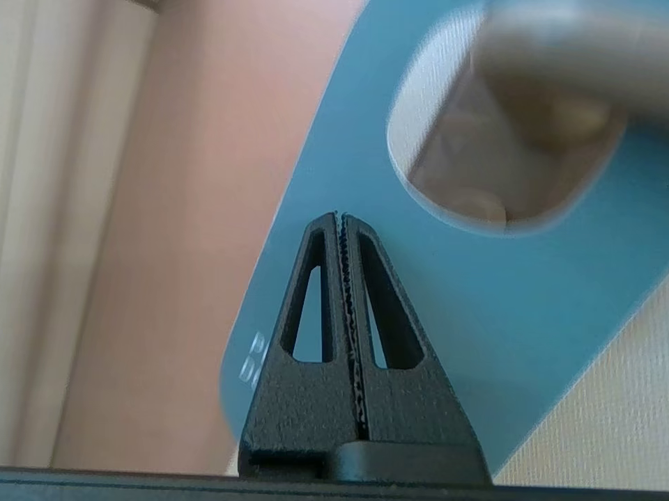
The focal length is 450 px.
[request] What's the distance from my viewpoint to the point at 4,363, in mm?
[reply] about 323 mm
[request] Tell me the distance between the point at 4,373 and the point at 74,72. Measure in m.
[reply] about 0.243 m
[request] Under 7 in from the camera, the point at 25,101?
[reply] no
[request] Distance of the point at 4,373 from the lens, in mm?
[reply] about 328 mm
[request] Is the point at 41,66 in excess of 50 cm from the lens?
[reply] no
